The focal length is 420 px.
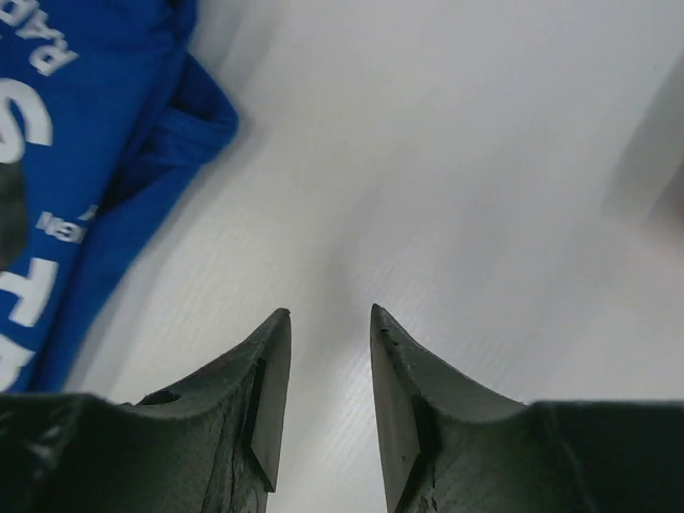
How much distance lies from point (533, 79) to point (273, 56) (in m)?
0.122

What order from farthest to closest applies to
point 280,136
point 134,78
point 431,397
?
point 280,136, point 134,78, point 431,397

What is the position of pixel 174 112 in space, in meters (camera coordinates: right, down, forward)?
(-0.068, -0.060, 0.168)

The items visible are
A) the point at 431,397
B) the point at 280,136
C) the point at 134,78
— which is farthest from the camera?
the point at 280,136

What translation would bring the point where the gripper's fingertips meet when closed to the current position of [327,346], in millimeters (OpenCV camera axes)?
(-3, 21, 52)

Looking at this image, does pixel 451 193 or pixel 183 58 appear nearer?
pixel 183 58

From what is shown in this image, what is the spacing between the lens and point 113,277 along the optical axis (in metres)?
0.178

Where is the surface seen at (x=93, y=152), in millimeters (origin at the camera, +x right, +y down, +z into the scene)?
(-95, -41, 159)

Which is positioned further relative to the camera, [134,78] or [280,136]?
[280,136]

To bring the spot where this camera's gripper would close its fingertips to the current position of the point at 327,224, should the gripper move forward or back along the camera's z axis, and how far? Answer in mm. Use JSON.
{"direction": "forward", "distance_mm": 47}

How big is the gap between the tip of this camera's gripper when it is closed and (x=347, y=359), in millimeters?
60

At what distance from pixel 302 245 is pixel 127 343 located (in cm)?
9.4

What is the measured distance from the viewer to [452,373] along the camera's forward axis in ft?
0.293

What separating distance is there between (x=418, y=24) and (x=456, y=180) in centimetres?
7.3

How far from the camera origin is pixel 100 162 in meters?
0.161

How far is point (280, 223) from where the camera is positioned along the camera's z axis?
7.65 inches

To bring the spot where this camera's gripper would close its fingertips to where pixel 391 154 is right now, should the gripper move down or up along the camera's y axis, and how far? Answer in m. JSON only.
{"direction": "up", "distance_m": 0.069}

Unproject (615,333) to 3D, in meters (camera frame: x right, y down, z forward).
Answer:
(0.138, 0.037, 0.209)

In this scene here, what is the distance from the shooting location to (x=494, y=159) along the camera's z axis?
0.198m

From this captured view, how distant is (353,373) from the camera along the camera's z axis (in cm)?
20.3

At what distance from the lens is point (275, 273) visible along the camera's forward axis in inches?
7.72

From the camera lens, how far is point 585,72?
0.197 meters

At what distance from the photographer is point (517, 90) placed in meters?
0.196

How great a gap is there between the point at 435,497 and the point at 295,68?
0.587ft

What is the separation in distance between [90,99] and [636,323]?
26.6cm

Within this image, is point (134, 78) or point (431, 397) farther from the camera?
point (134, 78)

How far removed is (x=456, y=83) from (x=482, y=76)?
0.50 inches
